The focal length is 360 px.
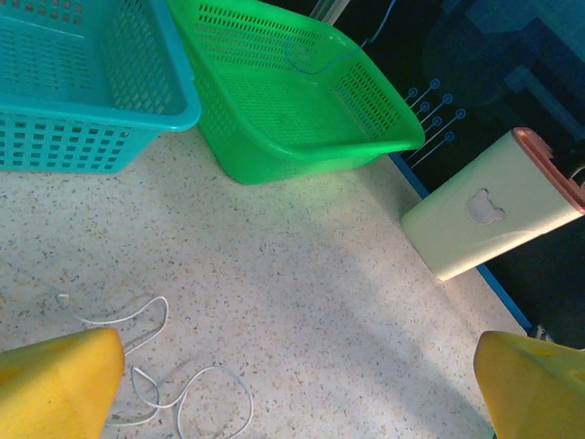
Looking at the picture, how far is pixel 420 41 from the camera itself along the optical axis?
0.649 meters

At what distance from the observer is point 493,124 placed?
605 mm

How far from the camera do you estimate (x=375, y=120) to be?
61.4cm

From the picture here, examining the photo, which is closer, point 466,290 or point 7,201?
point 7,201

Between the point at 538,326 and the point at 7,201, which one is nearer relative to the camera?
the point at 7,201

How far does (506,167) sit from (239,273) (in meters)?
0.349

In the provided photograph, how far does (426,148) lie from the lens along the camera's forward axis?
2.260ft

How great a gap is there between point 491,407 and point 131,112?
0.250 meters

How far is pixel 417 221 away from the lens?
53.7cm

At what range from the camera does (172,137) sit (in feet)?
1.299

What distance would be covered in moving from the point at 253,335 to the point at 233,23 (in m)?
0.399

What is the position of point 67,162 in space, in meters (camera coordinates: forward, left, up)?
(0.282, 0.180, 0.045)

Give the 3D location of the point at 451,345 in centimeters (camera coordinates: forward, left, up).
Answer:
(46.4, -20.9, -16.6)

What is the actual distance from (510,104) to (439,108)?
117 millimetres

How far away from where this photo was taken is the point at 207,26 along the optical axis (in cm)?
45.2

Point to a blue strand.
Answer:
(312, 72)

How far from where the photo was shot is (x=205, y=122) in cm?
39.7

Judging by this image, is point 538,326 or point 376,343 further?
point 538,326
